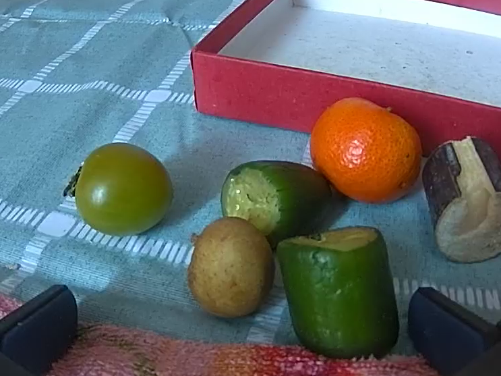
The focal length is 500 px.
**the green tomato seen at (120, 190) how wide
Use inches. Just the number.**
1.3

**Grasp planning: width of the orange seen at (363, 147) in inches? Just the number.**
1.7

